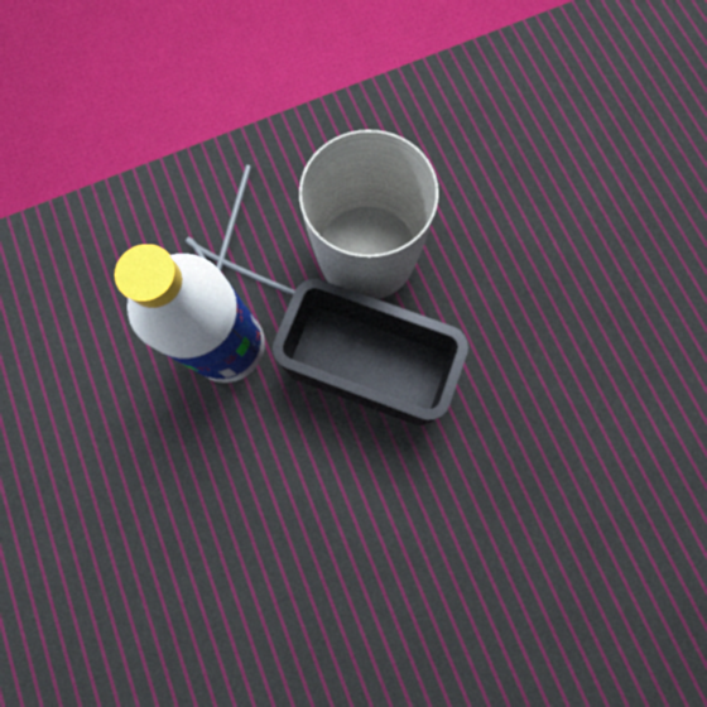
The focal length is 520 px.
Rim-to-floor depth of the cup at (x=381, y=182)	9.7 centimetres
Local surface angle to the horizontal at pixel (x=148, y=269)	0°
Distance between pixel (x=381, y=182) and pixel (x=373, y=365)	14.3 centimetres
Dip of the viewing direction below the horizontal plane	78°
